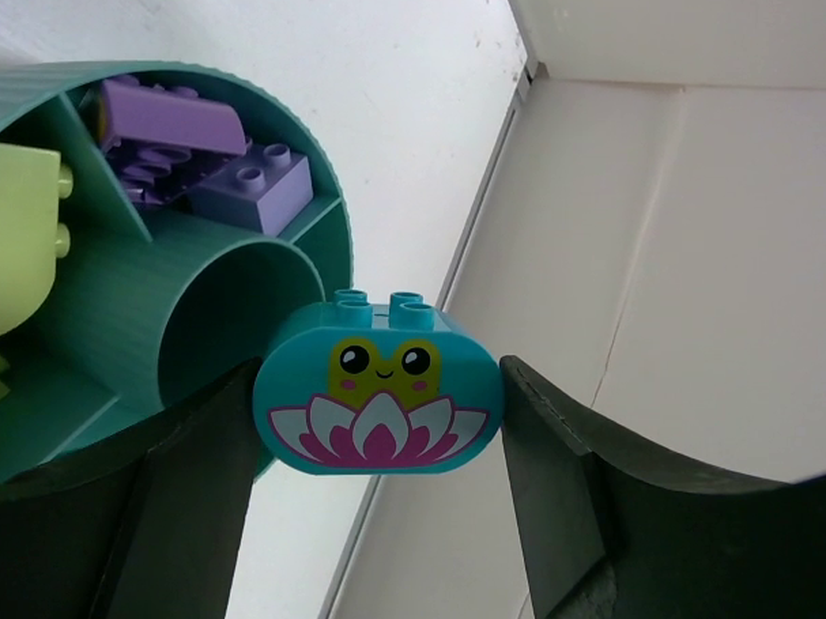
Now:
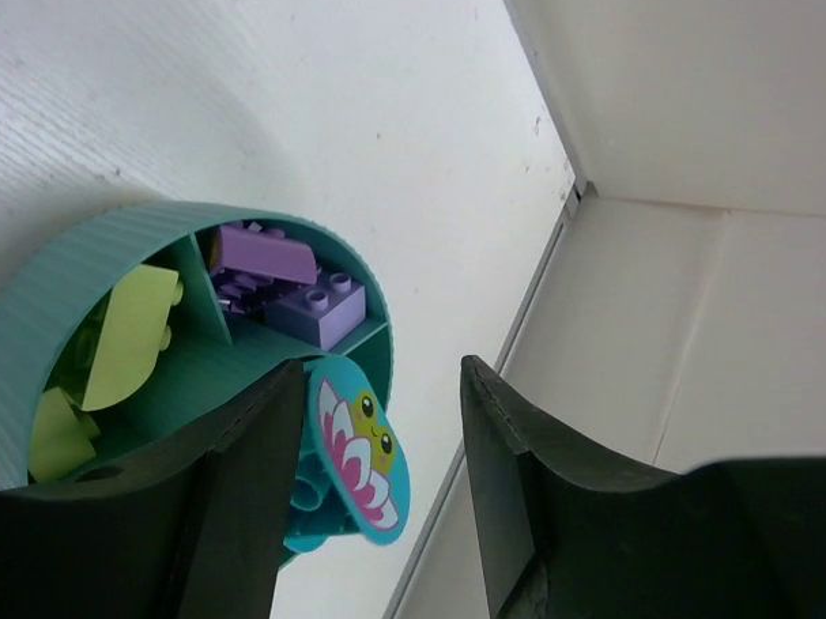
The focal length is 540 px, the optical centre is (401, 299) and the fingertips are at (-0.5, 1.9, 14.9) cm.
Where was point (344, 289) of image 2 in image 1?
[284, 162]
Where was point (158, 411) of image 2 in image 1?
[73, 329]
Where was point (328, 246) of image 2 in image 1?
[255, 105]
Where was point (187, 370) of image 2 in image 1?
[100, 277]
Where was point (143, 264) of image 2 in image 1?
[3, 143]
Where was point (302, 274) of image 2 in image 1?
[227, 143]
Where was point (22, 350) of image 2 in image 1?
out of view
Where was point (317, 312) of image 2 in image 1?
[254, 193]
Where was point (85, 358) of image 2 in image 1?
out of view
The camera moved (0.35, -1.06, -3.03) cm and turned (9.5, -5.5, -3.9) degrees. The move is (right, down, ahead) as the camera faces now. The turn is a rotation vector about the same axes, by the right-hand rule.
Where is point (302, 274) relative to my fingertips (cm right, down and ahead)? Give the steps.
Match in image 1: (227, 143)
Lens distortion: small
Without the rotation = (227, 143) rotated by (-9.5, 5.5, 3.9) degrees = (295, 230)
Parallax in y = 230 - 274 = -44 px
Pixels from centre = 230 - 299 = -69 px
Depth = (focal length * move down - pixels from centre * move ahead) / parallax = (540 * (-1.06) - (-69) * (-3.03)) / (-44) = (-572.4 - 209.07) / (-44) = -781.47 / (-44) = 17.8 cm
Right of the camera = (x - centre x) * depth / focal length = (302 - 401) * 17.8 / 540 = -3.3 cm
Down from the camera = (y - centre y) * depth / focal length = (274 - 299) * 17.8 / 540 = -0.8 cm
From the fingertips = (right, down, depth) - fingertips = (-3.3, -0.8, 17.8) - (-0.5, 1.9, 14.9) = (-2.8, -2.7, 2.9) cm
Would closing now pinch that exact spot? no
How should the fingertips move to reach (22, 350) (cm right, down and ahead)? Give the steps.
Match in image 1: out of view, so can't triangulate
Estimated depth: about 16.0 cm
Right of the camera: about -11.4 cm
Down from the camera: about 1.5 cm
From the fingertips = (right, down, depth) - fingertips = (-11.4, 1.5, 16.0) - (-0.5, 1.9, 14.9) = (-10.9, -0.4, 1.1) cm
Would closing now pinch that exact spot? no
